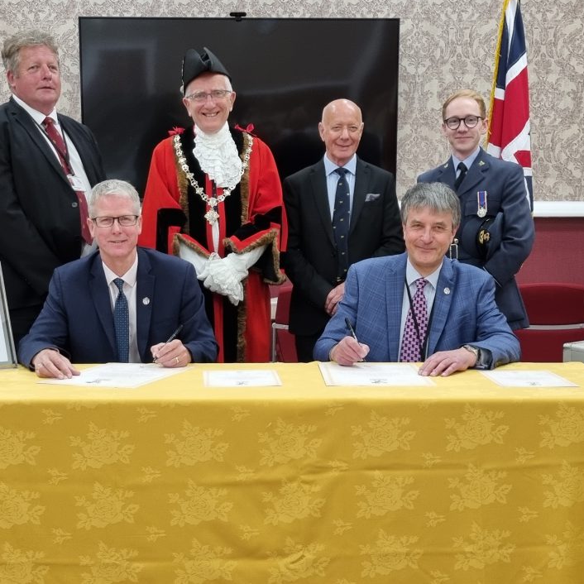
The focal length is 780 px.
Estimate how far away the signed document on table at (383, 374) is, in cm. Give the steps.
Edges: (322, 376), (429, 377)
Physical size ≈ 26.2 cm
Size in pixels = √((429 − 322)² + (377 − 376)²) = 107 px
Distance from the camera = focal length × physical size ÷ size in pixels = 780 × 26.2 ÷ 107 = 191.0 cm
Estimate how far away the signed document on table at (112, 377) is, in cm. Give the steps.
Edges: (40, 380), (184, 369)
Physical size ≈ 35.9 cm
Size in pixels = √((184 − 40)² + (380 − 369)²) = 144 px
Distance from the camera = focal length × physical size ÷ size in pixels = 780 × 35.9 ÷ 144 = 194.5 cm
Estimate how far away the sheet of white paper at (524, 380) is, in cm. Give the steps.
Edges: (483, 371), (576, 385)
Physical size ≈ 22.4 cm
Size in pixels = √((576 − 483)² + (385 − 371)²) = 94 px
Distance from the camera = focal length × physical size ÷ size in pixels = 780 × 22.4 ÷ 94 = 185.9 cm
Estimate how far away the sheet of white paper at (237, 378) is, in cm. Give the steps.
Edges: (203, 379), (279, 377)
Physical size ≈ 18.2 cm
Size in pixels = √((279 − 203)² + (379 − 377)²) = 76 px
Distance from the camera = focal length × physical size ÷ size in pixels = 780 × 18.2 ÷ 76 = 186.8 cm
